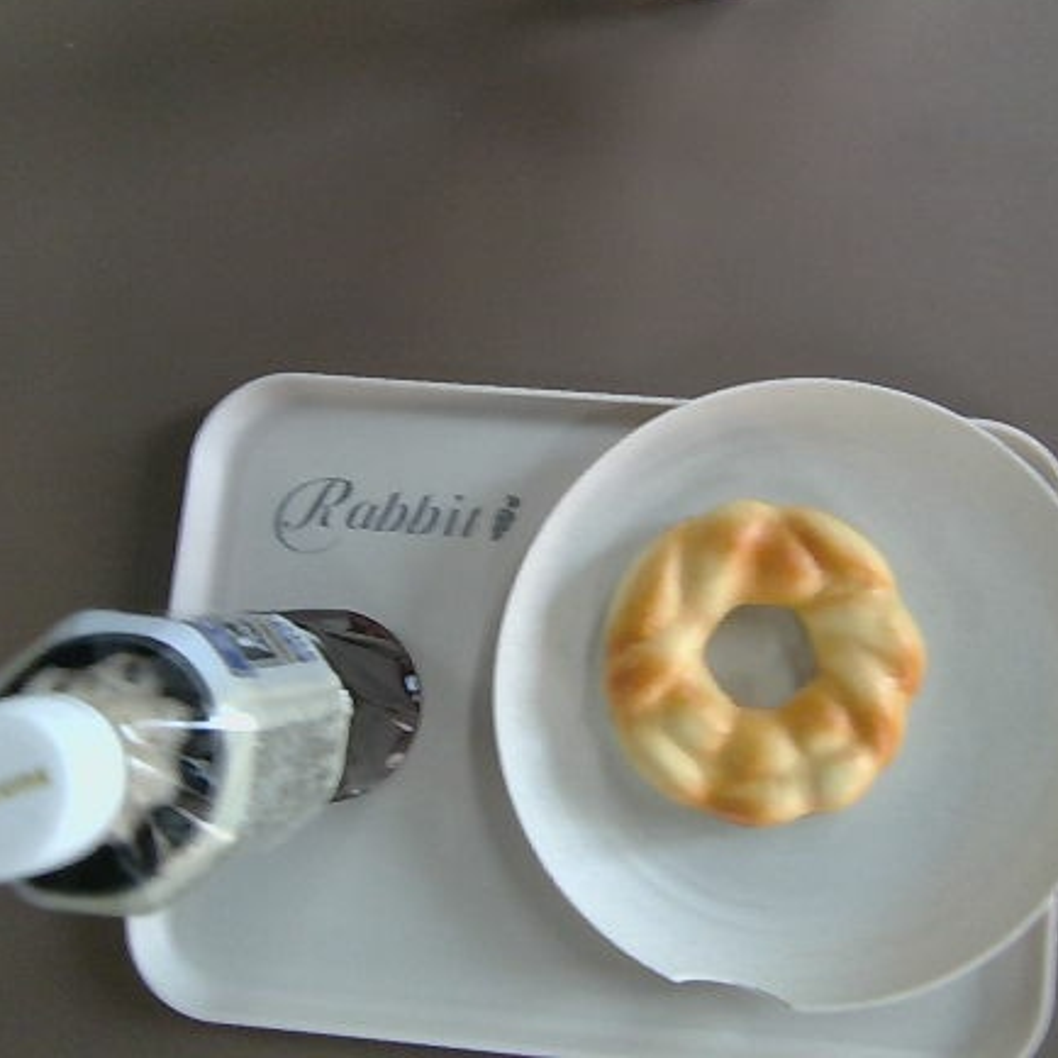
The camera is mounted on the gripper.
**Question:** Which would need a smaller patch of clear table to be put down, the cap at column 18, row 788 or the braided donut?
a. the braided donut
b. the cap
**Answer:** b

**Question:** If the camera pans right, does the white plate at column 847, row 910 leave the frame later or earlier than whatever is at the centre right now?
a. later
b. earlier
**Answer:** a

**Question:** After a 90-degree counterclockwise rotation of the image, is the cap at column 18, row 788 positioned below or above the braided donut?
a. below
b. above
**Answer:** a

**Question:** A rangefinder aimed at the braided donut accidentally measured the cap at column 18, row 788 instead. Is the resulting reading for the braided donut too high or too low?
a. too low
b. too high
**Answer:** a

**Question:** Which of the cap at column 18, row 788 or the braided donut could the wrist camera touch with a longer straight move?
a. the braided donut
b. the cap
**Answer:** a

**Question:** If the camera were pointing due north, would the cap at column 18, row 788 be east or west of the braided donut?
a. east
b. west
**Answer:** b

